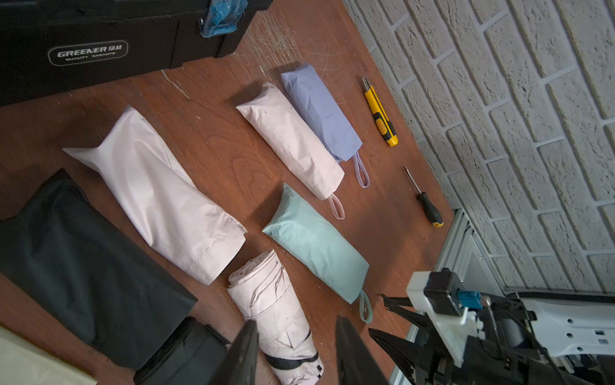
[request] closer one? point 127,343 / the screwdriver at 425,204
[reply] point 127,343
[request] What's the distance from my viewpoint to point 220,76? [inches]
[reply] ~12.9 inches
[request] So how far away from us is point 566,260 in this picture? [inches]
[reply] ~23.9 inches
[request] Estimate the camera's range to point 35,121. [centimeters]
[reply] ~20.5 centimeters
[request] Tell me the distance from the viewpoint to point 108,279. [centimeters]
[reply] ~18.9 centimeters
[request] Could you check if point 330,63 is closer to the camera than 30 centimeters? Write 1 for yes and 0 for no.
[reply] 0
